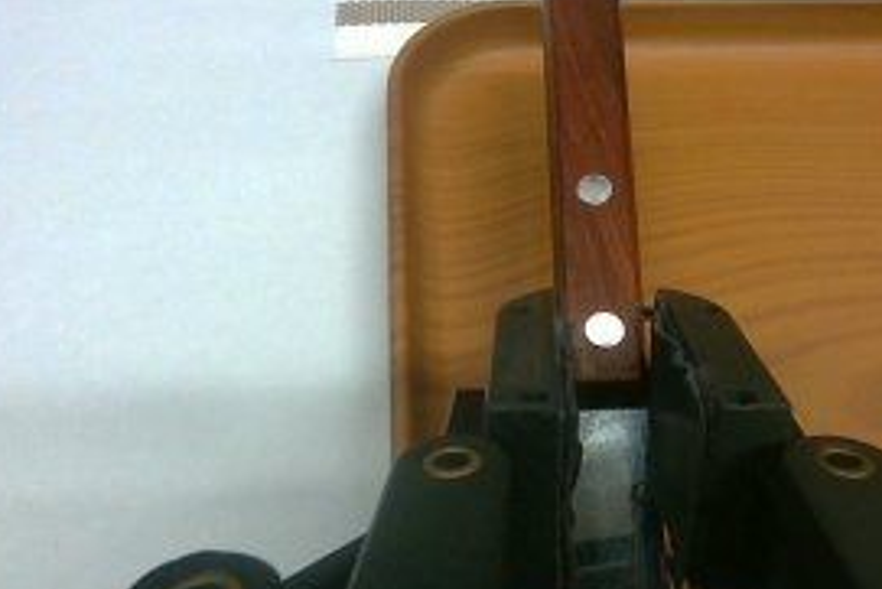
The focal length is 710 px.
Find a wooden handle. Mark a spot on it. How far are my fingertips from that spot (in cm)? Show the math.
Where the fingertips would meet: at (600, 376), depth ≈ 11.4 cm
Wooden handle: at (584, 50), depth ≈ 11.5 cm
Forward = object depth − fingertip depth = 11.5 − 11.4 = 0.1 cm
Right of the fingertips ≈ -0.2 cm
Down from the fingertips ≈ -5.3 cm
Straight-line distance = √(forward² + right² + down²) = √(0.1² + (-0.2)² + (-5.3)²) = 5.3 cm
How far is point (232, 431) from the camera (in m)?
0.13
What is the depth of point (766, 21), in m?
0.19
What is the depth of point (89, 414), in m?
0.13
